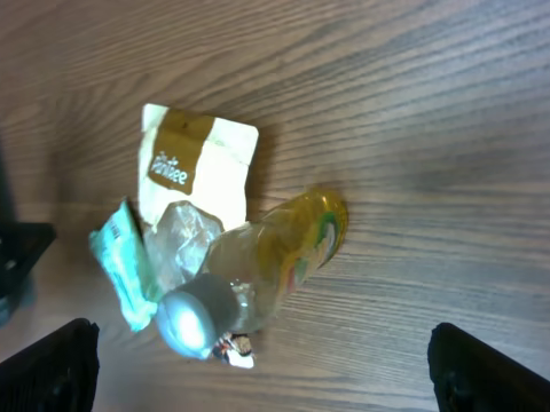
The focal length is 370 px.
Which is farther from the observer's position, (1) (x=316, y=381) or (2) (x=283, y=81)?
(1) (x=316, y=381)

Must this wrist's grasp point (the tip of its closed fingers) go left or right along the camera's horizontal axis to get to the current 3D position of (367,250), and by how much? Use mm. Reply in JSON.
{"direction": "right", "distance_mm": 71}

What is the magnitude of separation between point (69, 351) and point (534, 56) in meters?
0.26

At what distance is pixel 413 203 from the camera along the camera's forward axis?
0.855ft

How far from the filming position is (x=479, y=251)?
0.25 m

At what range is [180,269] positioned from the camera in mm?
328

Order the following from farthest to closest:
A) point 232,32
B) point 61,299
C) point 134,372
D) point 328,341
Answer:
point 61,299, point 134,372, point 328,341, point 232,32

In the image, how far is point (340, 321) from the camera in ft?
1.01

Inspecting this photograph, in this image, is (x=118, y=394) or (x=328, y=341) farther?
(x=118, y=394)

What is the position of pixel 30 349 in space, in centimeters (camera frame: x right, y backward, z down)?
(-5.0, -7.5, 2.9)

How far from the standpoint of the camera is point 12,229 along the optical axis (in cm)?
31.3

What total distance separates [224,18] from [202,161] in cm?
11.9

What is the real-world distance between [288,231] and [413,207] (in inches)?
4.04

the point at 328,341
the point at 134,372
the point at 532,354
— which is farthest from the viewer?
the point at 134,372

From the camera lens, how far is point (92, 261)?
459 mm

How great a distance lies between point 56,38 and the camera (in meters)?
0.40

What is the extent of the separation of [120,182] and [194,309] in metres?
0.29

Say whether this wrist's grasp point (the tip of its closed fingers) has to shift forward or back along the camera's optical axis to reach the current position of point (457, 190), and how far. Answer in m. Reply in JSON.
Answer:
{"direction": "forward", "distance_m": 0.150}

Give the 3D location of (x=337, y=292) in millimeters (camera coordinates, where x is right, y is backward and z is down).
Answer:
(51, -305, 71)

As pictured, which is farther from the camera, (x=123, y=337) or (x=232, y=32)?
(x=123, y=337)

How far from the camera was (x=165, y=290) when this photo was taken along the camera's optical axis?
355 mm

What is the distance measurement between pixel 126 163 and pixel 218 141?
0.519 ft

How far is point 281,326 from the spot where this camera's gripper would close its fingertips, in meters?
0.26

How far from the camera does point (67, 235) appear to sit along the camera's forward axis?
1.551ft

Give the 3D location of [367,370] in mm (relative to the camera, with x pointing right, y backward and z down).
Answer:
(76, -307, 136)

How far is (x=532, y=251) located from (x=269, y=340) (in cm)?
22.7

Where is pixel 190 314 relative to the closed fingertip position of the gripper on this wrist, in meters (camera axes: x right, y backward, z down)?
(-0.035, -0.061, 0.011)
